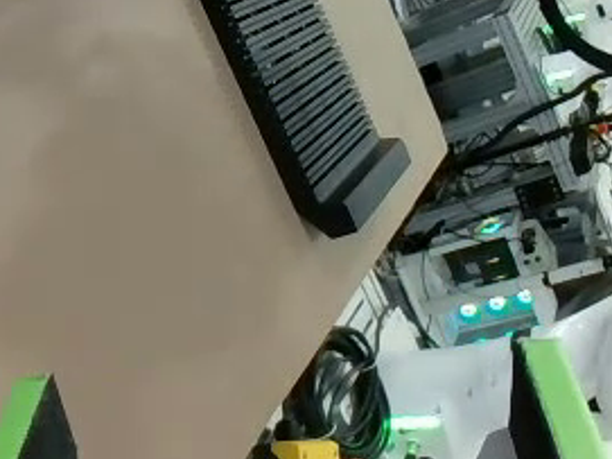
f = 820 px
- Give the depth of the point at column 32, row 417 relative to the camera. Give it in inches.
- 4.9 in
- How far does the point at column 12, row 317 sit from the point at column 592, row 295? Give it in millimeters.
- 2798 mm
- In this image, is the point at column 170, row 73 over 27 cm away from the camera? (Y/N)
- Y
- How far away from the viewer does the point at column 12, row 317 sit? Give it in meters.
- 0.435 m
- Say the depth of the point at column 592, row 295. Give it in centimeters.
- 293.8 cm
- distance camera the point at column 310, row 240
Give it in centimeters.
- 73.3 cm
